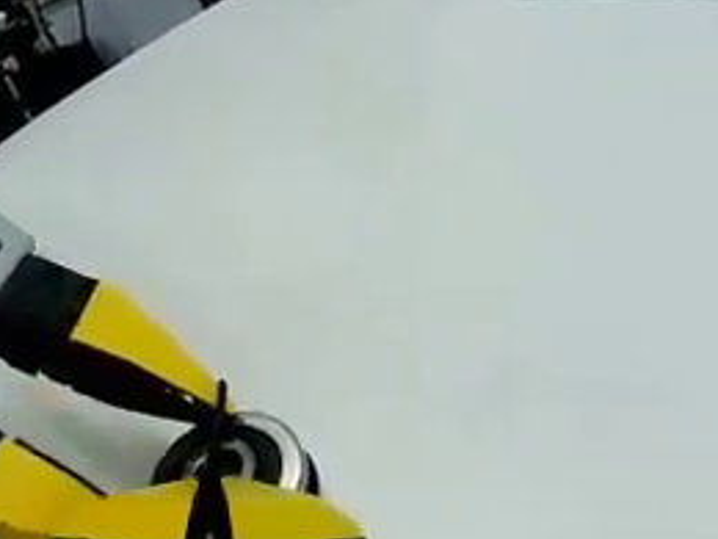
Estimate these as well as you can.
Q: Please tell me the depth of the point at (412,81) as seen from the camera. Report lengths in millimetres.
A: 332 mm or so.
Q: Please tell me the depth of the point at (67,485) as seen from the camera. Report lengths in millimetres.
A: 109 mm or so.
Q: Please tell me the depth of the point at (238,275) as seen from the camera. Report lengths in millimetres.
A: 234 mm or so.
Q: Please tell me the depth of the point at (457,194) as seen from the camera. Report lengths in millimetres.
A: 235 mm or so.
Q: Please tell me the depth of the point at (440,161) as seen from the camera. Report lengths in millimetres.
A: 257 mm or so.
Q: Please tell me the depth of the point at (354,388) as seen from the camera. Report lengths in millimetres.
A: 174 mm or so.
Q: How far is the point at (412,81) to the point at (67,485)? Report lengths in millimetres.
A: Looks like 288 mm.
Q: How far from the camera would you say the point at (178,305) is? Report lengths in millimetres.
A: I'd say 228 mm.
